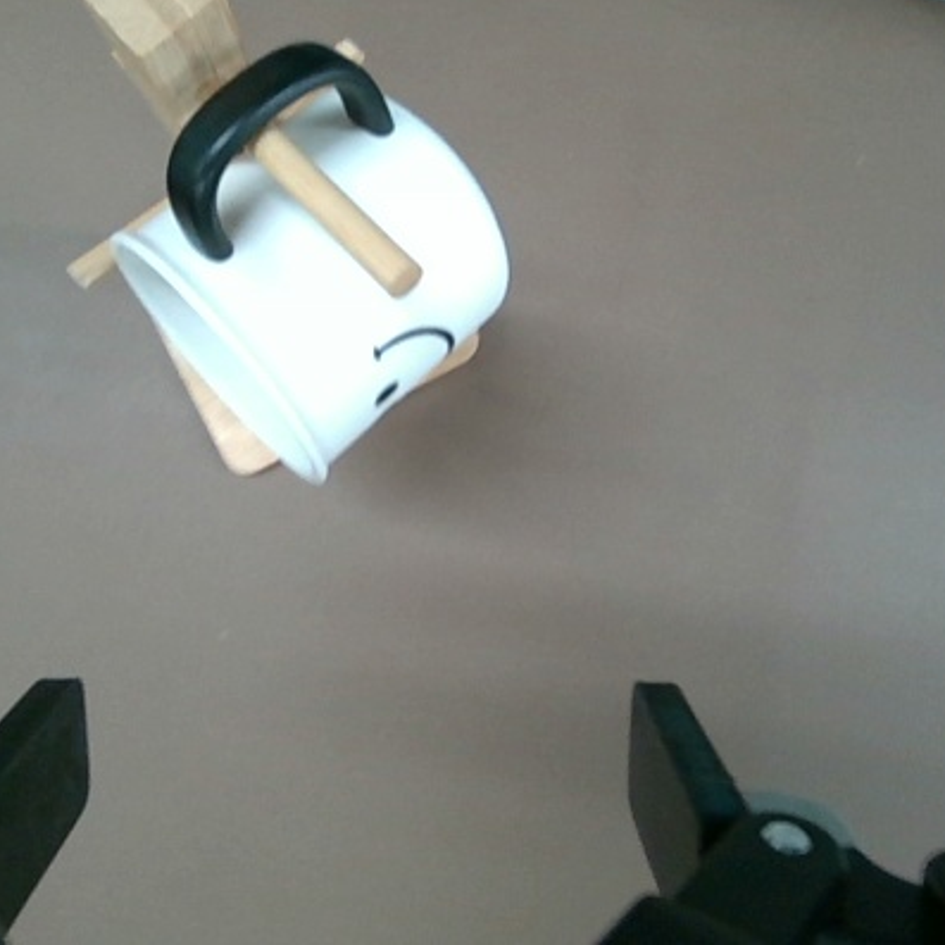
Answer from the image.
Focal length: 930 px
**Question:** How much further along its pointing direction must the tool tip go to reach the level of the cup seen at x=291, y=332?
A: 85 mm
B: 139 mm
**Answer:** A

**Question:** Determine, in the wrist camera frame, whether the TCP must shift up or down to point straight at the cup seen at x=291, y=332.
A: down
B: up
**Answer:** B

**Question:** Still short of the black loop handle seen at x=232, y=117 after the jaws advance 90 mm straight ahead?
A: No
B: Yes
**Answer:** A

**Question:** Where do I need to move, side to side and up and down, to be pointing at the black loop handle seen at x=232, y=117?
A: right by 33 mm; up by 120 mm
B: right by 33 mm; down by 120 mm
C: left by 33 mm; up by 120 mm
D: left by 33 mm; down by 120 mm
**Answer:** C

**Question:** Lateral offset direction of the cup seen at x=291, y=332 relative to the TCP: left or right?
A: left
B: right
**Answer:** A

